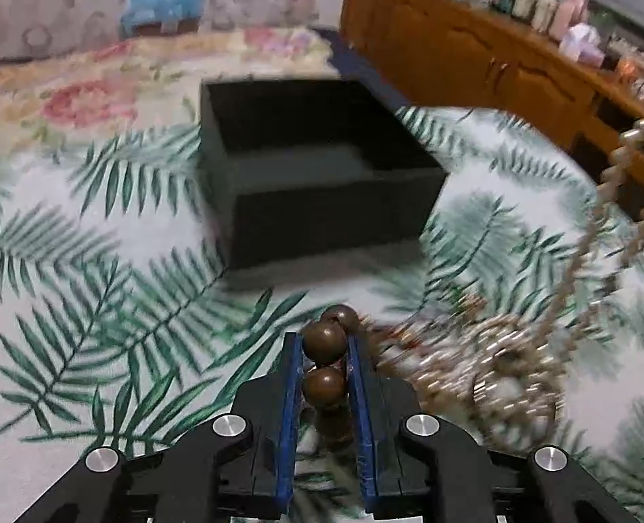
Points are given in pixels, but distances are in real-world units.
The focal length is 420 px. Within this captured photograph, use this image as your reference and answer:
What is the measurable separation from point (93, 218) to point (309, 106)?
0.578ft

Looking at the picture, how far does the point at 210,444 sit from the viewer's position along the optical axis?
0.07 meters

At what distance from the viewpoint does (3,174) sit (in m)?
0.25

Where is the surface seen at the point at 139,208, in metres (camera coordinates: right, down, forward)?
(-0.118, -0.033, 0.250)

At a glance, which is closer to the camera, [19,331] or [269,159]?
[19,331]

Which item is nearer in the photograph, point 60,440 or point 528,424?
point 60,440

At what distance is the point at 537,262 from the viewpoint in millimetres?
279

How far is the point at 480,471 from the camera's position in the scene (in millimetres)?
65

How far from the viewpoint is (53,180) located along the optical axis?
0.832 ft

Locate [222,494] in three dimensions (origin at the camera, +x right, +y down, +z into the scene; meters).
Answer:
(-0.019, 0.044, 0.068)

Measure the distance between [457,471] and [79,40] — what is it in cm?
215.9

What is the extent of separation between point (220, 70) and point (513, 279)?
107.0 centimetres

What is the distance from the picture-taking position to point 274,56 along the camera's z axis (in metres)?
1.20

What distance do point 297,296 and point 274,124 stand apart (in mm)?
144

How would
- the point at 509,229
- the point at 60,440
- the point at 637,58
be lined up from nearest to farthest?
the point at 60,440 → the point at 509,229 → the point at 637,58

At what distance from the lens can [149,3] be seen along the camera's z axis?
5.011 ft

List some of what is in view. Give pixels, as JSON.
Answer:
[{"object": "pearl necklace", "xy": [614, 181]}, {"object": "brown wooden bead bracelet", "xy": [326, 346]}]

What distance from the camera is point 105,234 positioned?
0.23 metres
